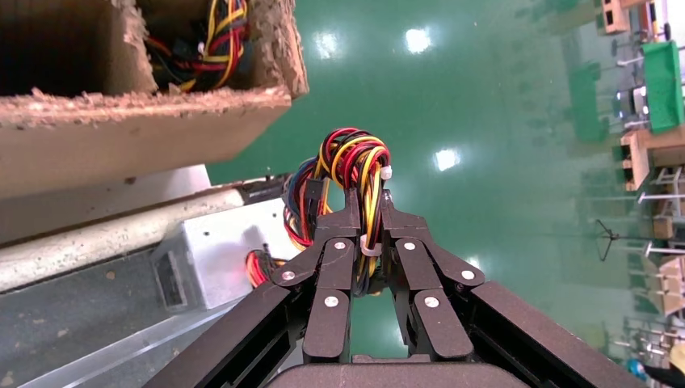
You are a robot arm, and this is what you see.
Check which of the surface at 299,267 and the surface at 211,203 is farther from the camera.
the surface at 211,203
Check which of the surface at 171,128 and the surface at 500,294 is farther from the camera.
the surface at 171,128
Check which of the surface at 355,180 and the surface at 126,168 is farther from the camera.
the surface at 126,168
